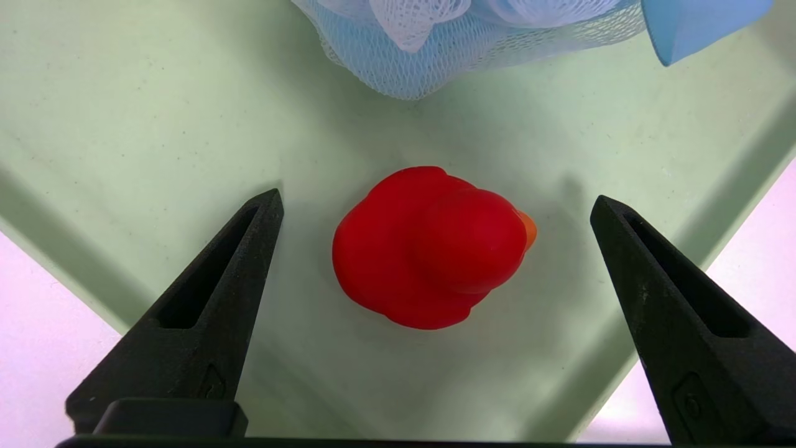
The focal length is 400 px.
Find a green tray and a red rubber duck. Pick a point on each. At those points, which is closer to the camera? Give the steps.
Green tray: at (124, 124), depth ~ 12.2 cm
Red rubber duck: at (430, 246), depth ~ 10.1 cm
Compare the depths: 10.1 < 12.2
Closer: red rubber duck
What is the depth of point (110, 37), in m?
0.123
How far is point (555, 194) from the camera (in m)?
0.139
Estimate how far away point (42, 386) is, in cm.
11.6
